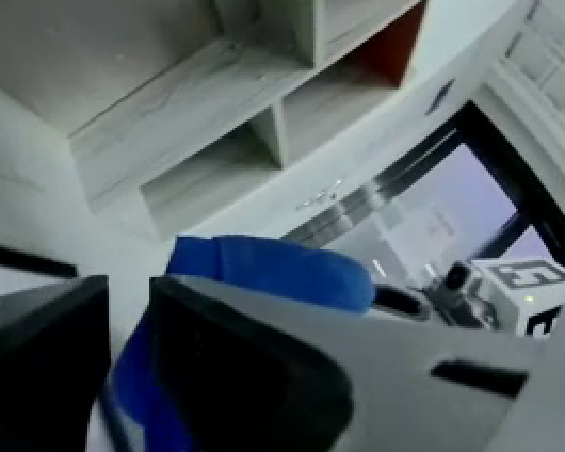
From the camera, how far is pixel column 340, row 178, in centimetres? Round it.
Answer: Approximately 192 centimetres.
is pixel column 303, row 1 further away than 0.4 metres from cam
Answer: nope
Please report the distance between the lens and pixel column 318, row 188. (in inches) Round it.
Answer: Approximately 71 inches.
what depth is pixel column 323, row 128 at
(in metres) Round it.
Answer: Looks like 0.64 metres.
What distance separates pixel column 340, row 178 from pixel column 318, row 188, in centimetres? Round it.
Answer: approx 18 centimetres
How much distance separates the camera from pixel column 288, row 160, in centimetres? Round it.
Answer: That's 62 centimetres.
